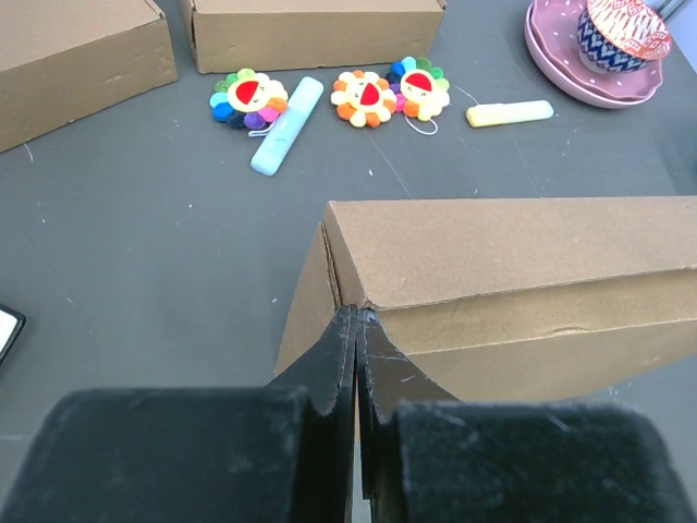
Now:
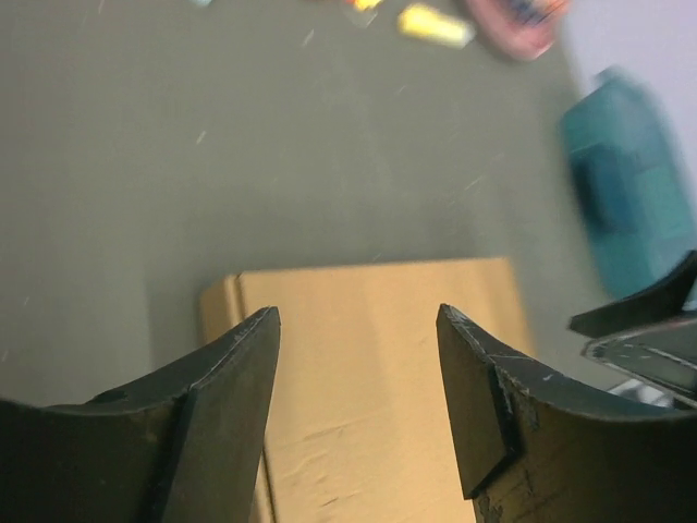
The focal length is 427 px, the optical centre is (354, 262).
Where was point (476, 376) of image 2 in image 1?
on the gripper
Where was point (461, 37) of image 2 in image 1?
[545, 110]
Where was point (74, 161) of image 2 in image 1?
[171, 346]
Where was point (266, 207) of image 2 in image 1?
hidden
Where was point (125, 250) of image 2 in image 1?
hidden
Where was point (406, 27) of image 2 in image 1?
[479, 119]
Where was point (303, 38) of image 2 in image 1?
[366, 172]
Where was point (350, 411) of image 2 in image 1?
out of view
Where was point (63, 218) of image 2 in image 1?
hidden
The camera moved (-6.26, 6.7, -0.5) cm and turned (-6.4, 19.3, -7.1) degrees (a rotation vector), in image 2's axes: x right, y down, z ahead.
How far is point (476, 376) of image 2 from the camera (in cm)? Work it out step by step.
Match in image 1: it moves with the camera, so can't triangulate
Depth: about 9.9 cm
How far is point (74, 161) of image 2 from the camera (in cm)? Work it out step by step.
Match in image 1: (171, 346)
Lens distortion: small
Without the rotation = (171, 346) rotated by (6.4, -19.3, 7.1) degrees = (-41, 273)
Shift in x = -41 - 74 = -115 px
Pixels from centre = -41 - 354 = -395 px
Depth = (focal length * move right - pixels from centre * move ahead) / shift = (427 * (-6.26) - (-395) * (-0.5)) / (-115) = (-2673.02 - 197.5) / (-115) = -2870.52 / (-115) = 25.0 cm
